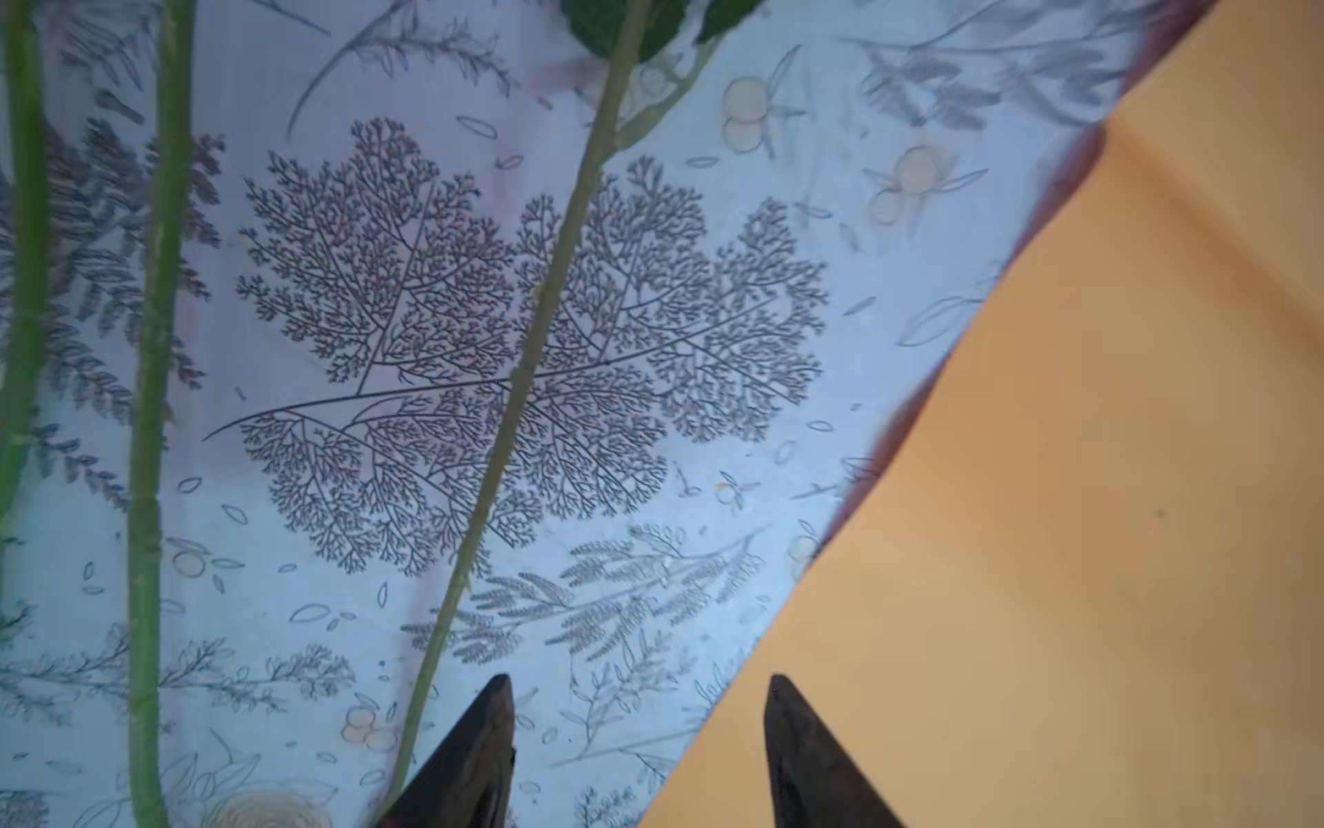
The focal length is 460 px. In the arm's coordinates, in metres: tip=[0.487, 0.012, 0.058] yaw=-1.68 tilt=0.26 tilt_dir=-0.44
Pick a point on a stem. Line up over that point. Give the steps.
Stem: at (600, 150)
Where the gripper would land: (626, 582)
Offset right in the picture ≈ -0.005 m
Offset up in the picture ≈ 0.107 m
Picture right, in the arm's axes = (cos(yaw), sin(yaw)) = (cos(-1.68), sin(-1.68)) = (-0.109, -0.994)
Picture up, in the arm's axes = (-sin(yaw), cos(yaw)) = (0.994, -0.109)
Move = offset right × picture right + offset up × picture up = -0.005 × (-0.109, -0.994) + 0.107 × (0.994, -0.109) = (0.107, -0.007) m
Target = tip + move = (0.487, 0.012) + (0.107, -0.007) = (0.594, 0.005) m
Distance to move = √(0.107² + (-0.007)²) = 0.107 m
Lined up already (within 0.02 m)? 0.107 ≥ 0.02, so no
